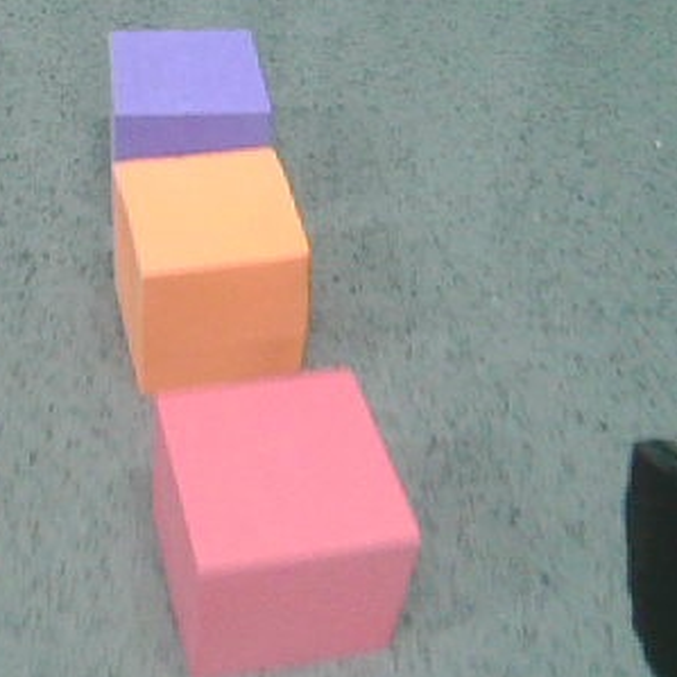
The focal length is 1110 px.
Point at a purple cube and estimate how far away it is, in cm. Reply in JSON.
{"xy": [189, 89], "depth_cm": 43.1}
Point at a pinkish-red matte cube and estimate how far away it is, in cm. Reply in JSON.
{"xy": [284, 515], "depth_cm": 29.0}
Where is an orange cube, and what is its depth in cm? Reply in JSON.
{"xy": [213, 254], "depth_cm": 36.0}
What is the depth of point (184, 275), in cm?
35.5
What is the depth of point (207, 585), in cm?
28.2
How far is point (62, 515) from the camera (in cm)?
35.7
